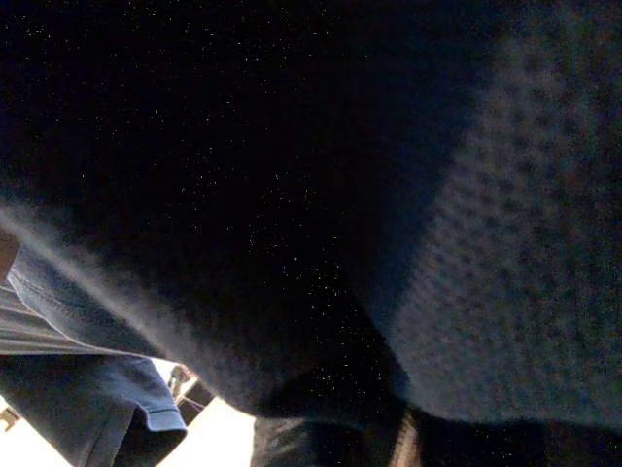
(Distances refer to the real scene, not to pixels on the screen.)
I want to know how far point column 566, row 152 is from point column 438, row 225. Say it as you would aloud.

two centimetres

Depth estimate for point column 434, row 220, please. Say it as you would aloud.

six centimetres

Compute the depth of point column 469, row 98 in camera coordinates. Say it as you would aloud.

five centimetres

